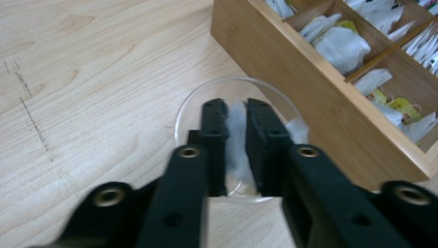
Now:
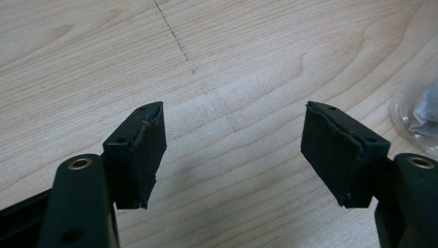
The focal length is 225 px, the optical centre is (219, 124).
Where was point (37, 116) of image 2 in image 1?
out of view
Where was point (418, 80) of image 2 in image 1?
hidden
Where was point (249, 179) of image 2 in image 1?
hidden
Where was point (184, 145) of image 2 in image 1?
[41, 222]
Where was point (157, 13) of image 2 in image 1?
[22, 110]
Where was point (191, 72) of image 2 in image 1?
[50, 161]
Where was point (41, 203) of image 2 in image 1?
on the gripper
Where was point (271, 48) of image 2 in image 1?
[115, 131]
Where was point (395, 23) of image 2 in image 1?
[209, 98]
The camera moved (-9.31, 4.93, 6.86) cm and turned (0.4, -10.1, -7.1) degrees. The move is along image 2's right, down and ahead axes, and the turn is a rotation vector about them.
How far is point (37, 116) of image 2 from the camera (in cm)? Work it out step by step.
Same point in image 1: out of view, so can't triangulate
Estimated depth ~ 12.9 cm
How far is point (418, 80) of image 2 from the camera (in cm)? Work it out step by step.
Same point in image 1: hidden, so can't triangulate
Estimated depth ~ 14.1 cm
